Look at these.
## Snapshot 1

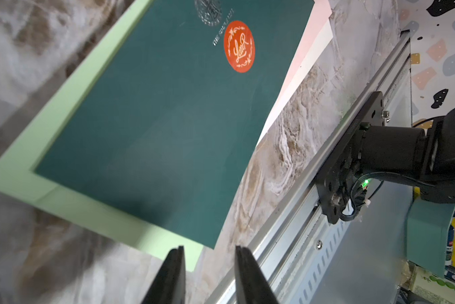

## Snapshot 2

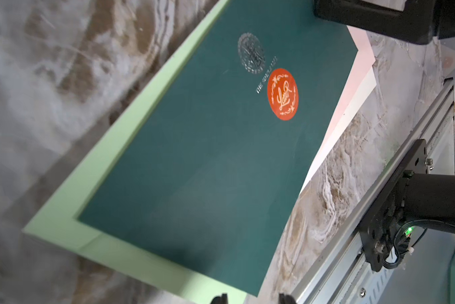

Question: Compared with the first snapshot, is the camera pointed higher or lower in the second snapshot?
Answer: higher

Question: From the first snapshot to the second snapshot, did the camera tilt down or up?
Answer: up

